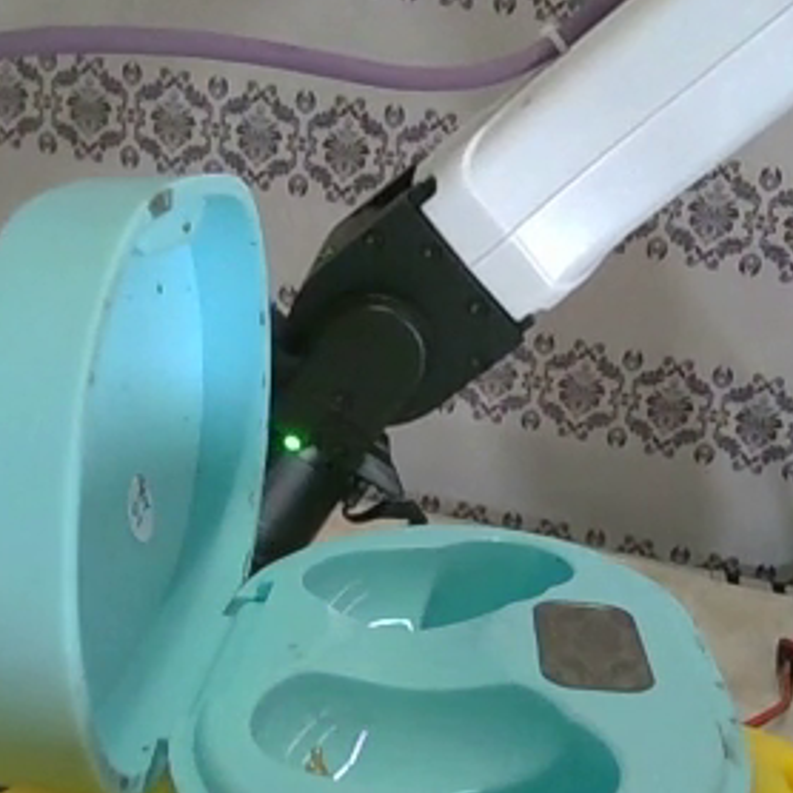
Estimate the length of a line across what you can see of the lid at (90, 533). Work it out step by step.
True size ≈ 3.7 cm
Opposite edges: (69, 790), (120, 179)
Apparent size = √((120 - 69)² + (790 - 179)²) = 613 px
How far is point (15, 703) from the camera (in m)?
0.062
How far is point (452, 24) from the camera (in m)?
0.690
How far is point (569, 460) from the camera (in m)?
0.776
